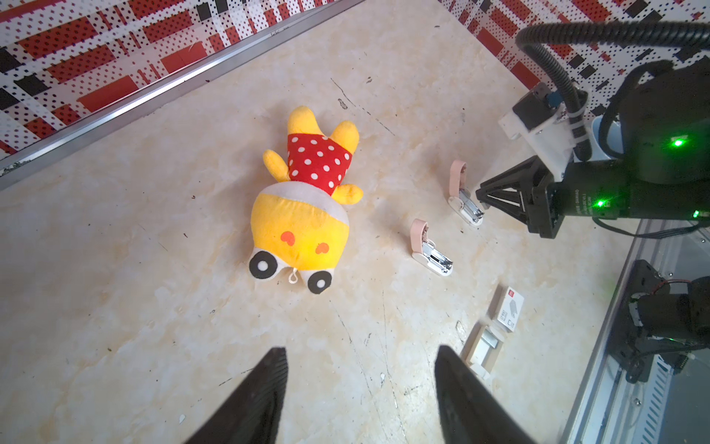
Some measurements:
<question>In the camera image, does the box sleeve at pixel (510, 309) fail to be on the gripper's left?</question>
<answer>yes</answer>
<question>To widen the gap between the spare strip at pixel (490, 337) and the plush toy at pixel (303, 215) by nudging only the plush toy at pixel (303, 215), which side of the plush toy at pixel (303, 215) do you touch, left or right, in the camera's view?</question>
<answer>right</answer>
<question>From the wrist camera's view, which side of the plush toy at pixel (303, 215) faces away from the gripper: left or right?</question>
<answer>left</answer>
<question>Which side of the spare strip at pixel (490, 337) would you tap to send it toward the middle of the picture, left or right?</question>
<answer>right</answer>
